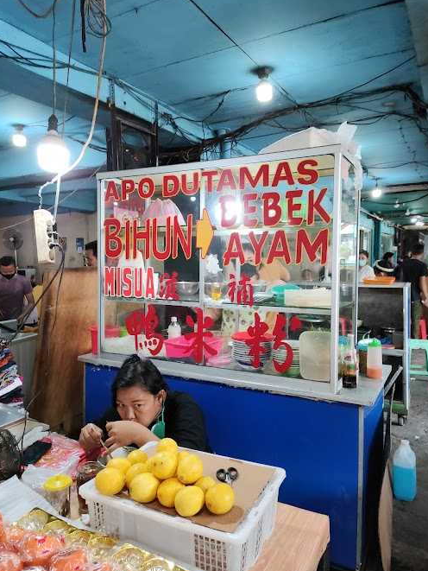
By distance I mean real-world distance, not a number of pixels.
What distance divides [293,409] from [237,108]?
147 inches

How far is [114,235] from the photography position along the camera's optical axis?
3.11 meters

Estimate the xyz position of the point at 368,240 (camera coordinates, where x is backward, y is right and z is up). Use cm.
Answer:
(-1382, 518, 151)

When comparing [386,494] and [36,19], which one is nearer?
[386,494]

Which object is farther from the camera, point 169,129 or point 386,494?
point 169,129

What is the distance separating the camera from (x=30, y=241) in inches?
447

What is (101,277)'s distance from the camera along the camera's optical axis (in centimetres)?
317

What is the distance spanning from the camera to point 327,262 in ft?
7.88

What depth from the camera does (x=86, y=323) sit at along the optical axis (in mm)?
3529

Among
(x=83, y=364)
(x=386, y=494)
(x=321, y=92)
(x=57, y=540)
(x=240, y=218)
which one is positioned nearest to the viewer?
(x=57, y=540)

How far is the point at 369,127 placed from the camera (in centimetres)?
557

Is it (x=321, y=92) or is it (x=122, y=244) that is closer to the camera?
(x=122, y=244)

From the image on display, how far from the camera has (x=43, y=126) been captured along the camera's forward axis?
18.5 ft

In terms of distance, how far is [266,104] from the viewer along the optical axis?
4.71 meters

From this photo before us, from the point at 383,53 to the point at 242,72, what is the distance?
1.27 m

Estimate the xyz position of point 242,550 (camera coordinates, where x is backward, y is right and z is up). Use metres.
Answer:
(-1.01, 0.07, -0.65)

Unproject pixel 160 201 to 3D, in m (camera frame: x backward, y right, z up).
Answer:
(-3.07, -0.40, 0.62)

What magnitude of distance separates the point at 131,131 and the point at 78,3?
1.52 meters

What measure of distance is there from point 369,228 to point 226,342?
1231 cm

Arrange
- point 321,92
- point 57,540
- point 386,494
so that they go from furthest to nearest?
point 321,92 > point 386,494 > point 57,540

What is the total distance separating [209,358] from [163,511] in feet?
5.81

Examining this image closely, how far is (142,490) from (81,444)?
0.78m

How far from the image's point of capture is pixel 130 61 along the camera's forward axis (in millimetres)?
3752
